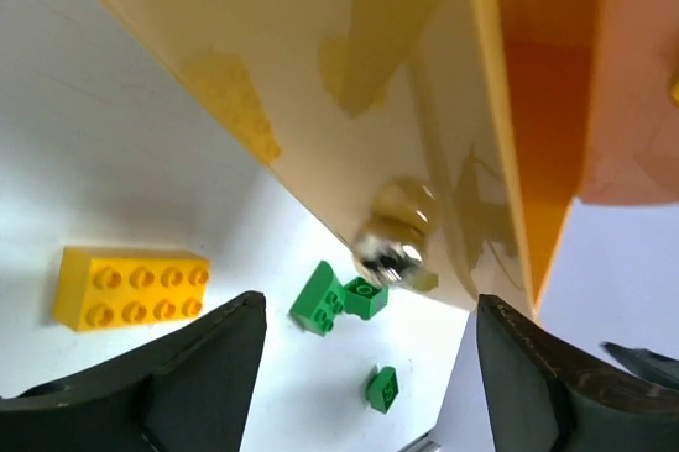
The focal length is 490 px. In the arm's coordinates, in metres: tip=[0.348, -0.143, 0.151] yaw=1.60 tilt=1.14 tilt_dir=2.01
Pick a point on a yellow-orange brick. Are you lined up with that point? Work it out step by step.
Yellow-orange brick: pixel (108, 287)
Spot straight below the gripper: (88, 217)
Error right in the picture ~ -0.012 m (as if seen from straight overhead; perspective puts the point's pixel right of the landing spot)
Error up in the picture ~ -0.023 m
Picture right, in the arm's axes = (cos(yaw), sin(yaw)) = (cos(1.60), sin(1.60)) = (-0.029, 1.000)
Picture up, in the arm's axes = (-sin(yaw), cos(yaw)) = (-1.000, -0.029)
Move = error right * picture right + error up * picture up = -0.012 * (-0.029, 1.000) + (-0.023) * (-1.000, -0.029) = (0.023, -0.011) m
Target = tip + move = (0.348, -0.143) + (0.023, -0.011) = (0.371, -0.154) m
Distance to move = sqrt(0.023**2 + (-0.011)**2) = 0.025 m
Lined up (within 0.02 m)? 0.025 >= 0.02, so no
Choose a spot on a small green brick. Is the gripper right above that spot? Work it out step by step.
Small green brick: pixel (317, 305)
Spot straight below the gripper: (88, 217)
Error right in the picture ~ 0.127 m
Error up in the picture ~ -0.122 m
Picture right, in the arm's axes = (cos(yaw), sin(yaw)) = (cos(1.60), sin(1.60)) = (-0.029, 1.000)
Picture up, in the arm's axes = (-sin(yaw), cos(yaw)) = (-1.000, -0.029)
Move = error right * picture right + error up * picture up = 0.127 * (-0.029, 1.000) + (-0.122) * (-1.000, -0.029) = (0.118, 0.131) m
Target = tip + move = (0.348, -0.143) + (0.118, 0.131) = (0.466, -0.012) m
Distance to move = sqrt(0.118**2 + 0.131**2) = 0.176 m
Lined up (within 0.02 m)? 0.176 >= 0.02, so no
